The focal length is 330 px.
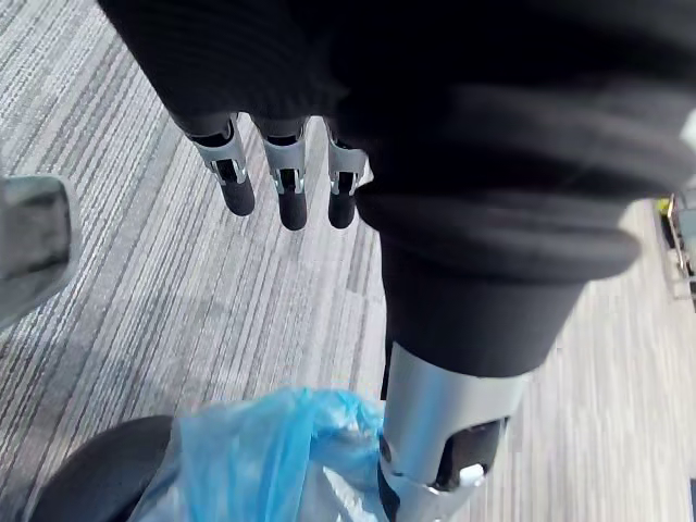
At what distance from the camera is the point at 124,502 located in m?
0.152

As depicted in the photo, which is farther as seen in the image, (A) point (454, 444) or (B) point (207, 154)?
(B) point (207, 154)

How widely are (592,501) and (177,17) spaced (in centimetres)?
121.8

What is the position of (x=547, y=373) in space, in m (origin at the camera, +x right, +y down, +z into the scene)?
(0.477, 0.255, 0.824)

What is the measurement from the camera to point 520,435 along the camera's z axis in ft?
2.331

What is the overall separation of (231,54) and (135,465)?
190 millimetres

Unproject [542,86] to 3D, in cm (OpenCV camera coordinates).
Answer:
(2.8, -2.8, 5.0)

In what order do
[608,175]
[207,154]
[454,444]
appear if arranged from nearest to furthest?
[608,175]
[454,444]
[207,154]

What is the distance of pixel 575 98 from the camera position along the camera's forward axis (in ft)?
0.166

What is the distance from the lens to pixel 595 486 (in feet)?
2.908

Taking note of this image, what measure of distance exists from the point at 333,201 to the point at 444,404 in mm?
118

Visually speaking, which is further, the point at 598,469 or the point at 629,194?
the point at 598,469

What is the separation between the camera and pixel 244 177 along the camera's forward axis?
5.78 inches

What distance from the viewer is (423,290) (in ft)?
0.208

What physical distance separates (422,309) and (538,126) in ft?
0.120

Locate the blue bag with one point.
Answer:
(275,448)

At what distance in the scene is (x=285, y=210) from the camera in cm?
18.6

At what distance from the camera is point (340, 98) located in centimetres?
6.5
